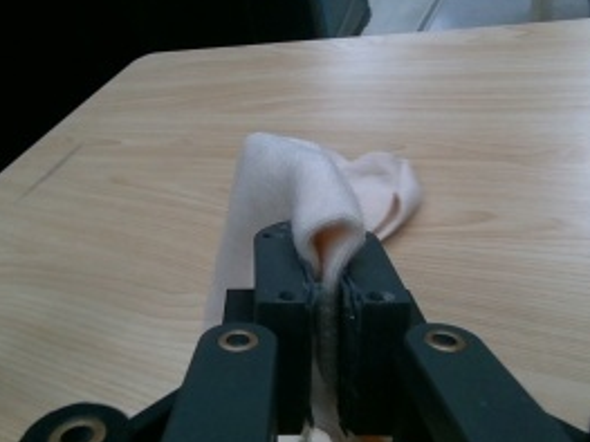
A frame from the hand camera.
Which object has the greater depth, the spot at pixel (160, 189) or the spot at pixel (77, 95)?
The spot at pixel (77, 95).
Which object has the greater depth, the spot at pixel (160, 339) or the spot at pixel (153, 252)?
The spot at pixel (153, 252).
Which object has the greater depth, the spot at pixel (485, 84) or the spot at pixel (568, 158)?
The spot at pixel (485, 84).
I'd like to know the distance between the spot at pixel (104, 328) and the spot at pixel (153, 252).
Around 6.4 centimetres.
